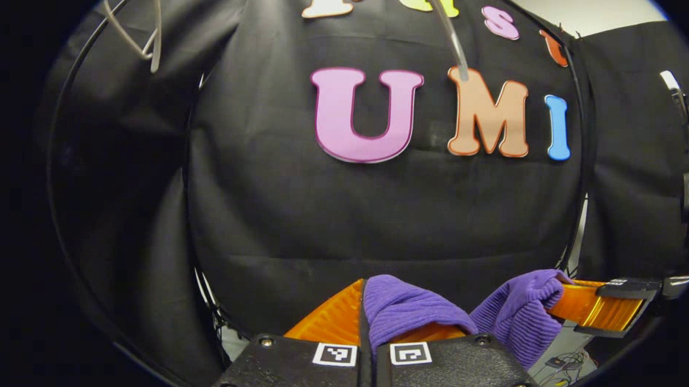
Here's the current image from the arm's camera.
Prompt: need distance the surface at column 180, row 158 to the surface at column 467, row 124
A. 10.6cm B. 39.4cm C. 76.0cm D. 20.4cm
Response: C

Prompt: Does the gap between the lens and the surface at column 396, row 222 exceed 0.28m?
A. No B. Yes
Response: B

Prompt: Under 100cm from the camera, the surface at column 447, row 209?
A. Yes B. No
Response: A

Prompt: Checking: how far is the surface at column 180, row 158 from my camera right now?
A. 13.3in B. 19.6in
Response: B

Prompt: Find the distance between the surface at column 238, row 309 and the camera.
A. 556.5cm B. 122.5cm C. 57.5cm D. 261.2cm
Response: C

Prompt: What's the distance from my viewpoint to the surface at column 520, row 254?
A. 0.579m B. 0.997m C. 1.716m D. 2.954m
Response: A

